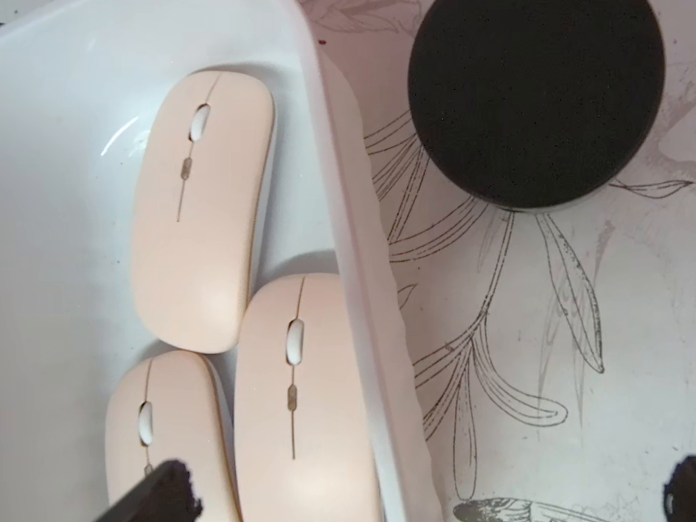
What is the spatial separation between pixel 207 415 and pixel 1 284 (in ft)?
0.301

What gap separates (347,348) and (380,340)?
0.141 feet

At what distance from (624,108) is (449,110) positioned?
47mm

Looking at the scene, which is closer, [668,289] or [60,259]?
[668,289]

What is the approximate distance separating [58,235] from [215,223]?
0.077 meters

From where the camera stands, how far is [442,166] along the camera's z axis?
137mm

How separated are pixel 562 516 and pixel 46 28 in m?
0.246

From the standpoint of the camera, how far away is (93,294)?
0.814 feet

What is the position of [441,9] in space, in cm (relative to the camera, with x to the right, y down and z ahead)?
(2.7, -6.7, 13.4)

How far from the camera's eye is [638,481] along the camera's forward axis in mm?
171

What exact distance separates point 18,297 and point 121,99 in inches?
3.37

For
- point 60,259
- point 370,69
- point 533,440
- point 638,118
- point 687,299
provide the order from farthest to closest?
point 60,259 > point 370,69 > point 533,440 > point 687,299 > point 638,118

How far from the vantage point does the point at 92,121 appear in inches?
9.46

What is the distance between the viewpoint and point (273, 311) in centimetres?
20.5

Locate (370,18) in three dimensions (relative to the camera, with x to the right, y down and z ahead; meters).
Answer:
(0.010, -0.097, 0.206)

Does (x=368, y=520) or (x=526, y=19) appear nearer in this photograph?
(x=526, y=19)

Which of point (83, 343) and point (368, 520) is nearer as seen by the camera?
point (368, 520)

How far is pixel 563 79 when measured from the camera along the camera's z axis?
0.121 meters

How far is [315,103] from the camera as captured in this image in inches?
5.69

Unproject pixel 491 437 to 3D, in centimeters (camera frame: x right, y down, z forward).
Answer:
(5.6, 6.3, 19.1)

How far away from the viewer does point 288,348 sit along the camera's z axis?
0.198 metres

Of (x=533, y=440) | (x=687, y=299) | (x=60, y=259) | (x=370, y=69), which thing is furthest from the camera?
(x=60, y=259)

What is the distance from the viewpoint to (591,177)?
0.395 feet
